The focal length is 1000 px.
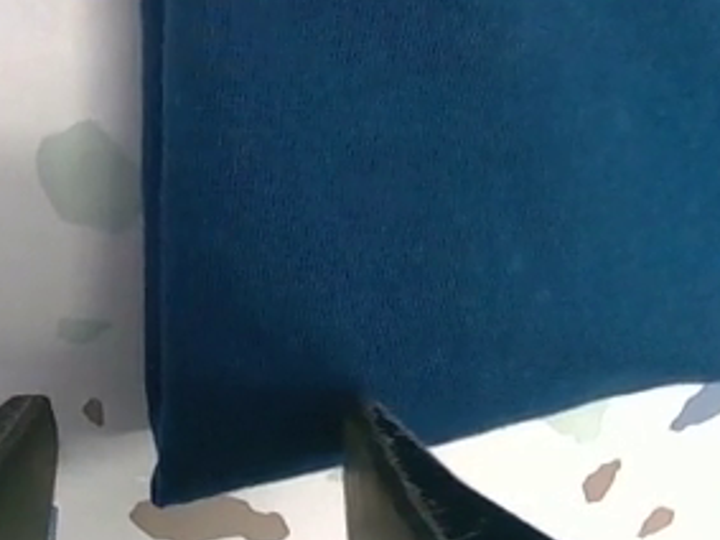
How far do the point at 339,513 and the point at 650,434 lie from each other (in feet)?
0.243

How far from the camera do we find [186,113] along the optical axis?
0.132 metres

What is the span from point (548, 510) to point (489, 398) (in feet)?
0.179

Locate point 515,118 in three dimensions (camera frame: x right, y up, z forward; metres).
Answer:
(0.023, 0.023, 0.151)

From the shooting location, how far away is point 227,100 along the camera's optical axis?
0.133 meters

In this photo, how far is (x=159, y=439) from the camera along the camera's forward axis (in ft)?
0.503

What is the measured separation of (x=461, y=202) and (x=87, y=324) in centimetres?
6.0

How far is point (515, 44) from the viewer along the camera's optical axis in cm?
14.6

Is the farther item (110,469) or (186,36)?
(110,469)

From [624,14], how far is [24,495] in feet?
0.365

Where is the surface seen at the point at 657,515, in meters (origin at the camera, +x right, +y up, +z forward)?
(0.066, -0.055, 0.232)

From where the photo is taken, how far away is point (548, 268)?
165 mm

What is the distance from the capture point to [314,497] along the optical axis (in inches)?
7.21

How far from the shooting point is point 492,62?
5.72 inches

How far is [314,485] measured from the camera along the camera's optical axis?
0.597 feet

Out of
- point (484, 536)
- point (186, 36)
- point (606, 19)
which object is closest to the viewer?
point (484, 536)

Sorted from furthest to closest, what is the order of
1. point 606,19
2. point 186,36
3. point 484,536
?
point 606,19 → point 186,36 → point 484,536

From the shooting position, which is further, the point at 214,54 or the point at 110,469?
the point at 110,469

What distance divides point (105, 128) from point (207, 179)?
0.67 inches

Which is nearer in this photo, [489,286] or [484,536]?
[484,536]

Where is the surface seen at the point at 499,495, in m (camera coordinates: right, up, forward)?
(0.028, -0.046, 0.206)

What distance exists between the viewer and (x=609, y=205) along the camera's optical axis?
0.546ft

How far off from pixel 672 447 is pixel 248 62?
0.465ft
